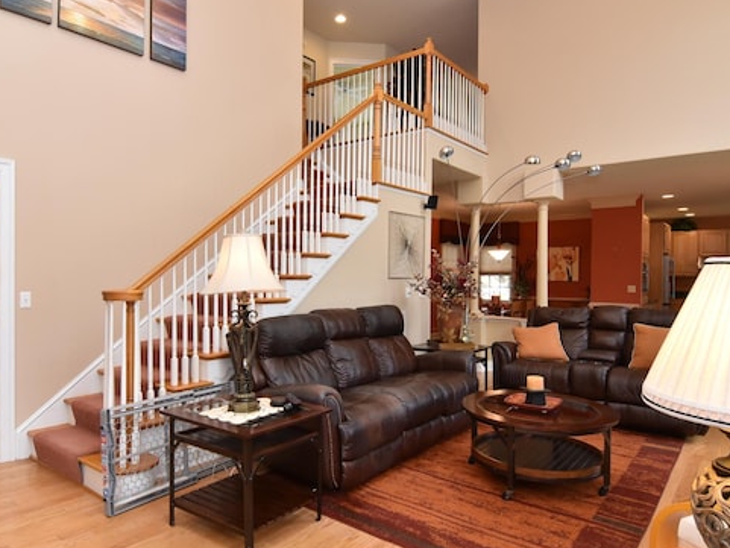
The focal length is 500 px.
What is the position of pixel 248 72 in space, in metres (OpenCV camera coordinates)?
(-1.26, -2.16, 5.39)

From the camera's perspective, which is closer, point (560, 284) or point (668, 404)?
point (668, 404)

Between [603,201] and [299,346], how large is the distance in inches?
261

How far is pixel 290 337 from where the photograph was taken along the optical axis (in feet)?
12.1

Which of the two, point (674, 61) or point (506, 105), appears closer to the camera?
point (674, 61)

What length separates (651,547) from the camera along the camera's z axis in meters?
1.83

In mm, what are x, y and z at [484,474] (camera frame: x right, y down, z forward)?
(806, 1355, 3417)

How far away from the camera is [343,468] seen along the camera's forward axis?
301 cm

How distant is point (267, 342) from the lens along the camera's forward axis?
3539 mm

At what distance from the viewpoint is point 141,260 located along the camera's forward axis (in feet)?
14.4

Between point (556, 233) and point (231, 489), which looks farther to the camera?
point (556, 233)

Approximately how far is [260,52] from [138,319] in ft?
10.6

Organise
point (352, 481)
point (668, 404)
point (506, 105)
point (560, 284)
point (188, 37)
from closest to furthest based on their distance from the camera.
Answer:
1. point (668, 404)
2. point (352, 481)
3. point (188, 37)
4. point (506, 105)
5. point (560, 284)

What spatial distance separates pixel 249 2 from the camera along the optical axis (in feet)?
17.7

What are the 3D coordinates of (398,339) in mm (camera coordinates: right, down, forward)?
(311, 621, 4785)

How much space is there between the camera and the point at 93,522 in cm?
267

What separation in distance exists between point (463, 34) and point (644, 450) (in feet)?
24.5

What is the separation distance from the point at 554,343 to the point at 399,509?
3.04m

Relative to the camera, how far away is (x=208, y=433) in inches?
108

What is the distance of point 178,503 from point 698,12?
6.88m

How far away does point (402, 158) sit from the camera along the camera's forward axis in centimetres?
568

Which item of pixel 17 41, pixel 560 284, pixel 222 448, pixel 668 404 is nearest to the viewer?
pixel 668 404

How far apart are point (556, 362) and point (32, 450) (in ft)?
15.2
